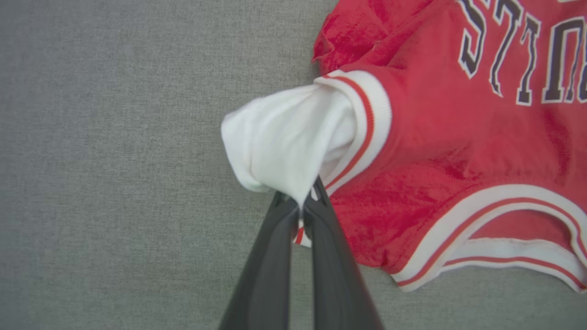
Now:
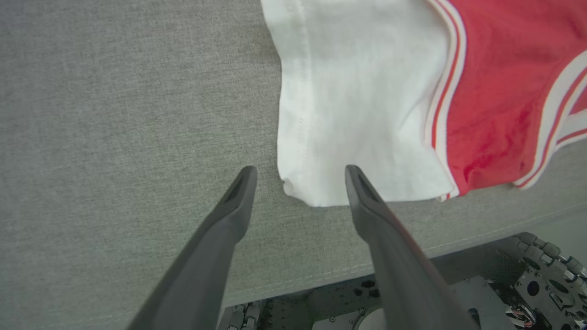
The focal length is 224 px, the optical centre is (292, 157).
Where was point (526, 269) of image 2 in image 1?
out of view
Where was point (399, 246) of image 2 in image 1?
on the gripper
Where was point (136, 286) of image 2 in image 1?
out of view
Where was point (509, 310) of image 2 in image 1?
out of view
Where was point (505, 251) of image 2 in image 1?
out of view
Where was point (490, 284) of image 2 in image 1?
out of view
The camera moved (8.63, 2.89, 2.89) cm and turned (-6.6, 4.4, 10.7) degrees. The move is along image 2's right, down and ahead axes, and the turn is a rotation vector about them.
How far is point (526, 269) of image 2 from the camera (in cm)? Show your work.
Same point in image 1: out of view, so can't triangulate
Estimated depth ≈ 33.0 cm
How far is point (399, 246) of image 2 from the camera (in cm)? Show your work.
Same point in image 1: it moves with the camera, so can't triangulate
Estimated depth ≈ 6.5 cm
